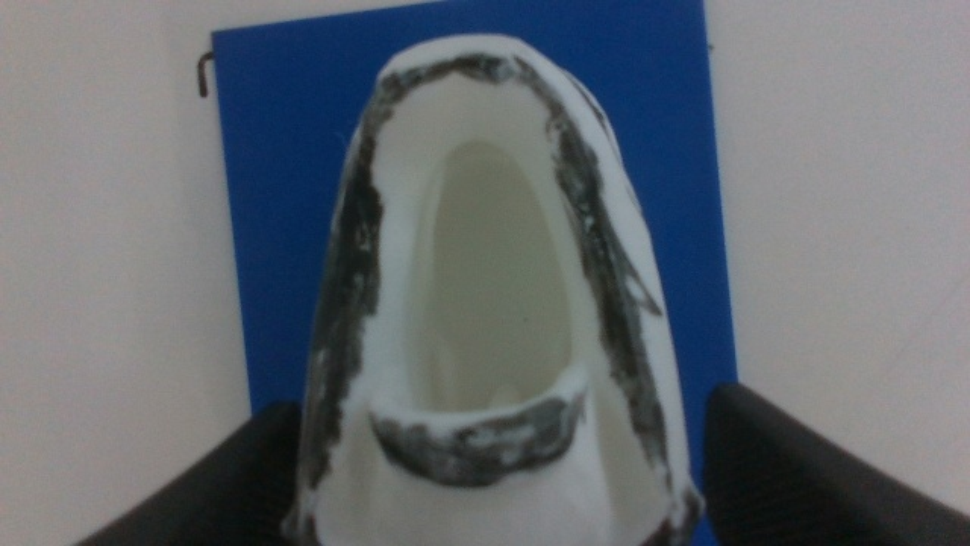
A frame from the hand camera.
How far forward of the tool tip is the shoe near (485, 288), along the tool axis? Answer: 0.7 centimeters.
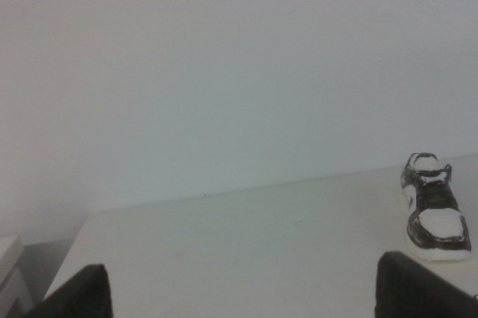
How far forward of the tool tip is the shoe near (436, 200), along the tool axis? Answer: 30.9 centimeters.
